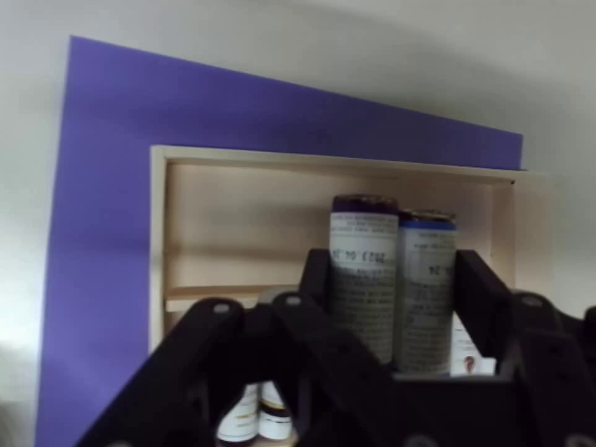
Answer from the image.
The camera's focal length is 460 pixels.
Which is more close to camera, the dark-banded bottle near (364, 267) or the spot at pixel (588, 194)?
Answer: dark-banded bottle near (364, 267)
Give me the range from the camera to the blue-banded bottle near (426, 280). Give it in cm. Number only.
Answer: 15.9
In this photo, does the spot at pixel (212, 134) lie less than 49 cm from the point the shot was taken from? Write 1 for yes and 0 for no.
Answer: 1
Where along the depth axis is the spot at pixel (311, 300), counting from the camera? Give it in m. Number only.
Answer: 0.124
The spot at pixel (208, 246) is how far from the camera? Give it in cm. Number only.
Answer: 28.2
